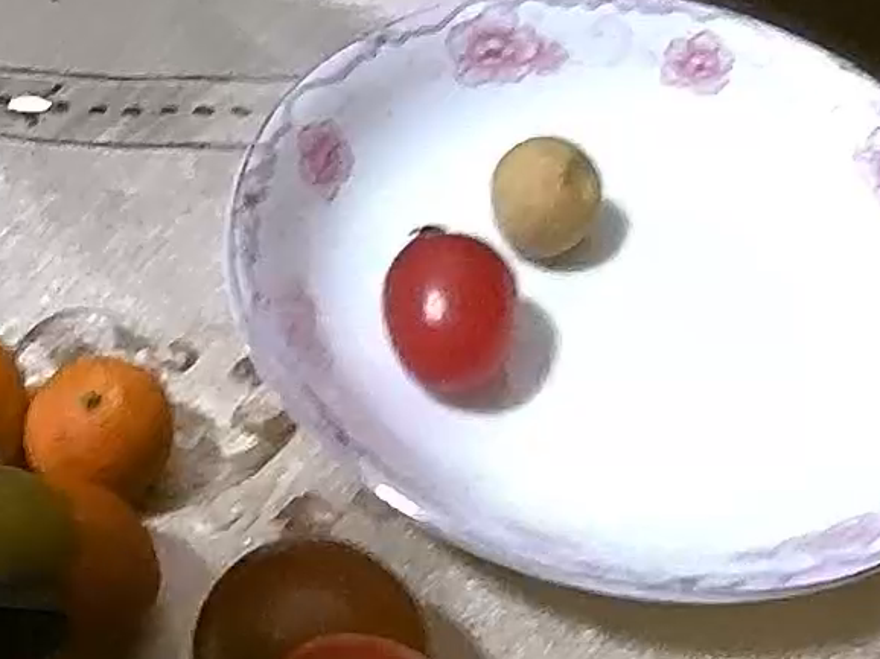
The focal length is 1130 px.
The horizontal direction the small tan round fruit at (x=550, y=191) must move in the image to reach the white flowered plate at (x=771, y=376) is right.
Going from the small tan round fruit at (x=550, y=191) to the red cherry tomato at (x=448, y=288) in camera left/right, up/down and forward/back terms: 25 mm to the left, 25 mm down and 21 mm back.
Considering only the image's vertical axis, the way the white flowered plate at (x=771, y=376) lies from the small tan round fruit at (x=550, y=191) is down.
